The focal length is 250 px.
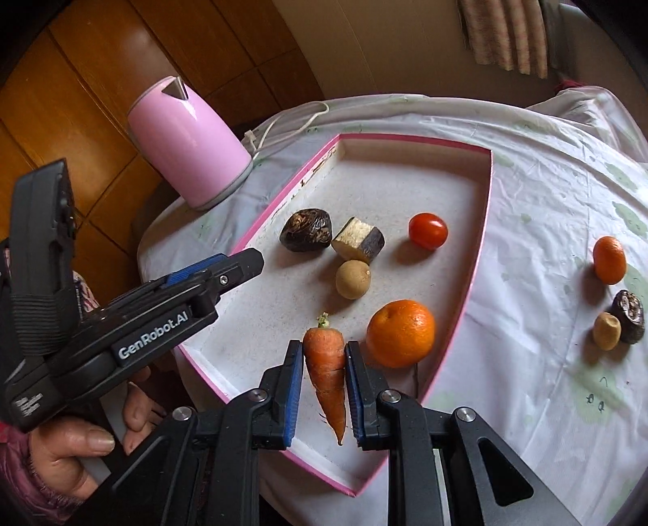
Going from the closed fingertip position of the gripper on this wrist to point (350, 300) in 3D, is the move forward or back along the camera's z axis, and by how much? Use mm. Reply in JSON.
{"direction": "forward", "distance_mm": 52}

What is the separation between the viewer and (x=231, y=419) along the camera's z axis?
0.212 ft

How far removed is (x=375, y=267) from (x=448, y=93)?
125.1 cm

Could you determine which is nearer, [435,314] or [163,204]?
[435,314]

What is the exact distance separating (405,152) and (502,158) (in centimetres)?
11.8

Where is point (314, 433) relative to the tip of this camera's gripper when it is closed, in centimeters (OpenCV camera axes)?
(-0.6, 6.1, 0.9)

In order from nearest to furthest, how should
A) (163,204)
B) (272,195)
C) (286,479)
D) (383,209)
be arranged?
(286,479)
(383,209)
(272,195)
(163,204)

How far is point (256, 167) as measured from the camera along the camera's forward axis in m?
0.39

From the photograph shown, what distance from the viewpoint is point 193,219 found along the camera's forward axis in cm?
38.6

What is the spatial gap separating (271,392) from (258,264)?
9.4 centimetres

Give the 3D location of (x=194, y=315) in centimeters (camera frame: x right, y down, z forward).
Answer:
(-5.2, 1.3, 9.0)

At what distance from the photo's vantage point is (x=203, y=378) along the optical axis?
15.2cm

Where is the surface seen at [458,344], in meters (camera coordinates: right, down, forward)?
(0.086, 0.040, 0.139)

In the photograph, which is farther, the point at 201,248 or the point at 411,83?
the point at 411,83

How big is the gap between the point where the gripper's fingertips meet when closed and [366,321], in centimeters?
5.0

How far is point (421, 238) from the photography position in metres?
0.17

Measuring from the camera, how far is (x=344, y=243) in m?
0.17

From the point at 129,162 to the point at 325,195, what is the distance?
3.301 feet

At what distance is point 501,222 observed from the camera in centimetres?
16.9

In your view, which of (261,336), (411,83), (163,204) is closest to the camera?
(261,336)

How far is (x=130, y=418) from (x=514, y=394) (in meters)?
0.22

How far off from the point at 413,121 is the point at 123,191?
1.07 m

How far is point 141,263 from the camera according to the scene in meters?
0.40

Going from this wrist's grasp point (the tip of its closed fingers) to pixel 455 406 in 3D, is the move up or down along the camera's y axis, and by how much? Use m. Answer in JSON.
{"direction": "down", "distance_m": 0.037}

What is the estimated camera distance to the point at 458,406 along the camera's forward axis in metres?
0.12

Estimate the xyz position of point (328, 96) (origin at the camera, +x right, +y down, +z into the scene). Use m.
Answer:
(0.042, -1.267, 1.346)

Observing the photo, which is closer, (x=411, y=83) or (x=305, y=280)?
(x=305, y=280)
